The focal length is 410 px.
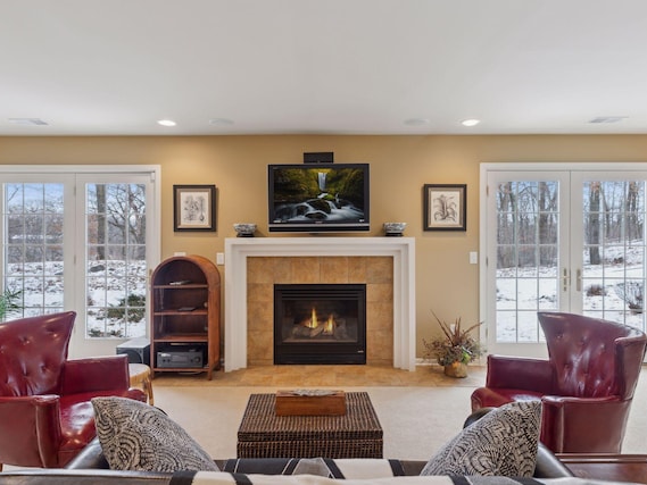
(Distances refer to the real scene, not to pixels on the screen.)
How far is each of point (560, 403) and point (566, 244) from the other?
2859 mm

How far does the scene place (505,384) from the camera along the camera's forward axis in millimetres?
2607

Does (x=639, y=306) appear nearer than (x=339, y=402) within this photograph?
No

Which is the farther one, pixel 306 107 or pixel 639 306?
pixel 639 306

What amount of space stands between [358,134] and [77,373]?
330cm

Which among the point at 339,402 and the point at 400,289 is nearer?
the point at 339,402

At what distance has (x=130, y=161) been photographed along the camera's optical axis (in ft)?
14.4

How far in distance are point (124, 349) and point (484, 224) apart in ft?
12.6

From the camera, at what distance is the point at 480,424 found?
117 centimetres

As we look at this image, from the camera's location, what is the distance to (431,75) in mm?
2812

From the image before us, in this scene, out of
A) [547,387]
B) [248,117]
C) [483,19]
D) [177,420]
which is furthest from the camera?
[248,117]

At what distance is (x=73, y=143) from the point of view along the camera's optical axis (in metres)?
4.38

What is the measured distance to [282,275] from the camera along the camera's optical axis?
14.5ft

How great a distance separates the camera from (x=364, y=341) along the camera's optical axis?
4.41 meters

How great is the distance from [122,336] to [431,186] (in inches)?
146

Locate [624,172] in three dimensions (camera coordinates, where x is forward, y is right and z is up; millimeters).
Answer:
(4404, 3195, 748)

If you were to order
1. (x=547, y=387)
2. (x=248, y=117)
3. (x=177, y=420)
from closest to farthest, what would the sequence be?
(x=547, y=387) → (x=177, y=420) → (x=248, y=117)

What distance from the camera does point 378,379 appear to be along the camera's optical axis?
13.0 feet

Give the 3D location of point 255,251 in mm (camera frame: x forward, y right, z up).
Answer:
(4315, -719, -96)

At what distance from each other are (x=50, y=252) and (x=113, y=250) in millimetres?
685

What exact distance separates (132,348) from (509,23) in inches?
153

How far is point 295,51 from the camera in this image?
2424mm

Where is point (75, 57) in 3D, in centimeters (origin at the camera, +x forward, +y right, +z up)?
(249, -151, 113)
